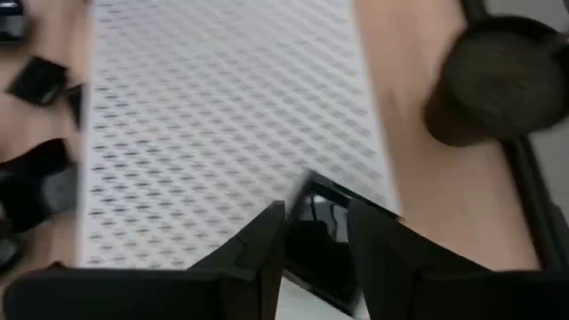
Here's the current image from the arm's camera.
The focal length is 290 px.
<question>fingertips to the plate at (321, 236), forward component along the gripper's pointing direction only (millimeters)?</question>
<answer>The fingertips would come level with the plate at (321, 236) after a forward move of 40 millimeters.</answer>
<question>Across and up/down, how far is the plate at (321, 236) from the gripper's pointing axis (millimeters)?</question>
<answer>The alignment correction needed for the plate at (321, 236) in the tool frame is 9 millimeters to the right and 39 millimeters down.</answer>
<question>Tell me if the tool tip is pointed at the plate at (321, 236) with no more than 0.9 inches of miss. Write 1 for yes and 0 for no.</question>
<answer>0</answer>
